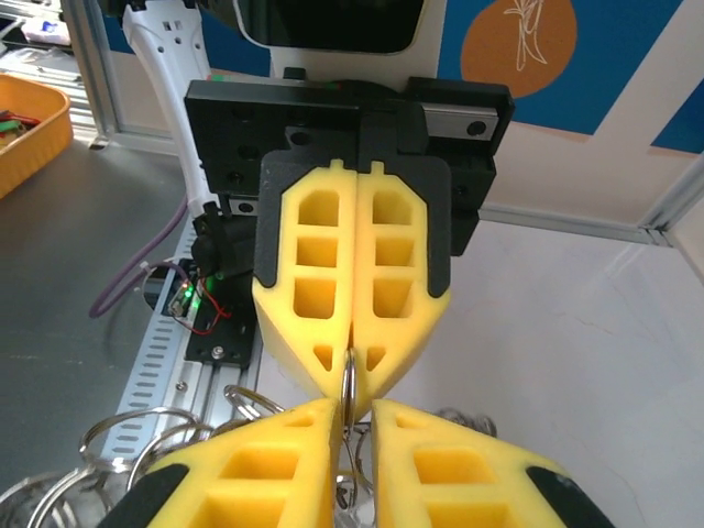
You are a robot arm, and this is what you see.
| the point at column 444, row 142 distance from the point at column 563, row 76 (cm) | 62.5 |
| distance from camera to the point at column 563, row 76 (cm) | 64.3 |
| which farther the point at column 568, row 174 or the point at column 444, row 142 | point at column 568, row 174 |
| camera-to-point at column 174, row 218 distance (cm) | 57.1 |
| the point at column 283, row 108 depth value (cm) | 12.4 |
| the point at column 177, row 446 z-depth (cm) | 40.7 |
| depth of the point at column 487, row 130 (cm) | 14.0 |
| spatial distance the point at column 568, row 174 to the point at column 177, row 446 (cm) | 75.4 |
